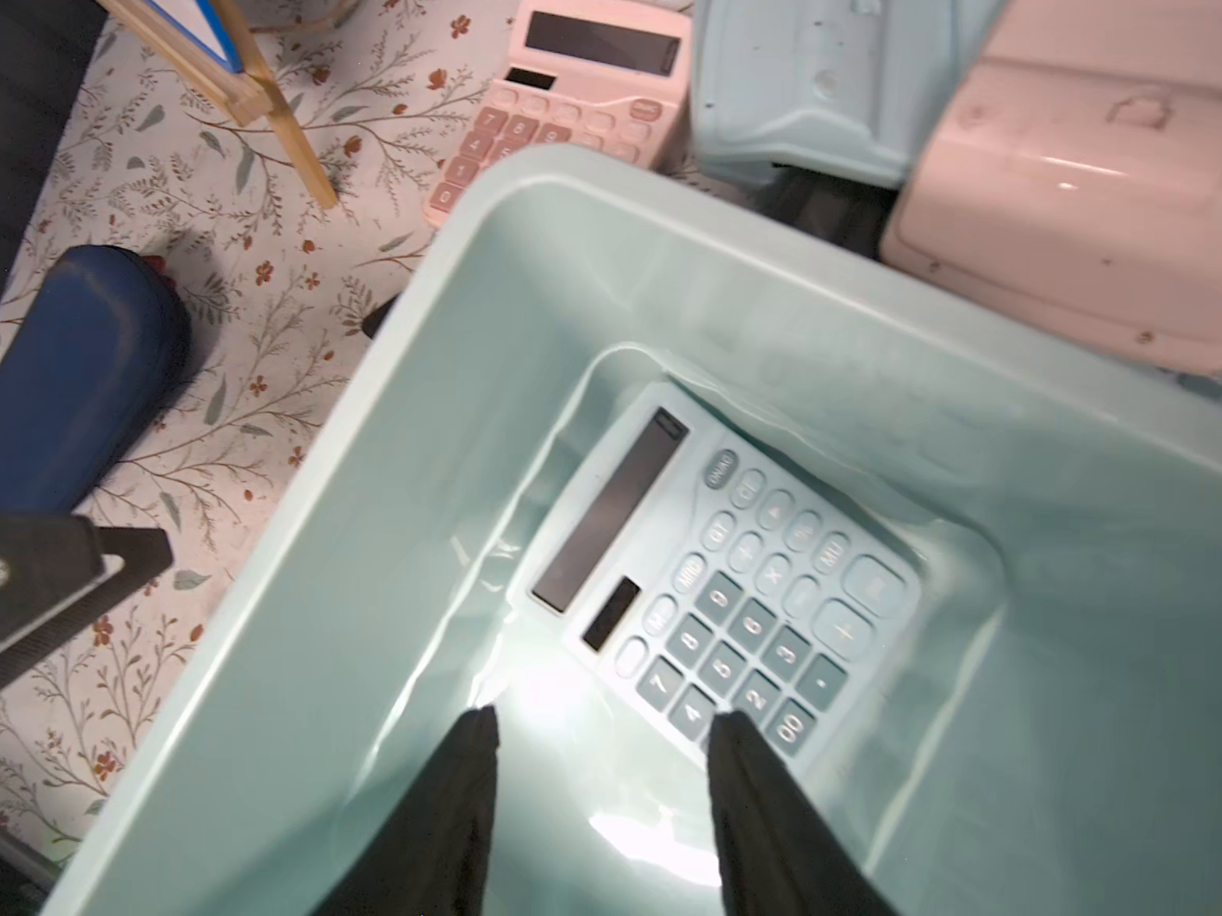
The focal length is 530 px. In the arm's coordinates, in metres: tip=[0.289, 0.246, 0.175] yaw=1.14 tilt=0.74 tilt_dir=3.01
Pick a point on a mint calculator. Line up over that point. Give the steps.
Mint calculator: at (727, 599)
Where the gripper would land: (696, 645)
Gap right in the image ≈ 0.014 m
Gap up in the image ≈ 0.019 m
Image right, in the arm's axes = (cos(yaw), sin(yaw)) = (cos(1.14), sin(1.14)) = (0.418, 0.909)
Image up, in the arm's axes = (-sin(yaw), cos(yaw)) = (-0.909, 0.418)
Move = gap right · image right + gap up · image up = 0.014 · (0.418, 0.909) + 0.019 · (-0.909, 0.418) = (-0.011, 0.021) m
Target = tip + move = (0.289, 0.246) + (-0.011, 0.021) = (0.278, 0.267) m
Length of the move = √((-0.011)² + 0.021²) = 0.024 m
Lined up before moving (within 0.02 m)? 0.024 ≥ 0.02, so no
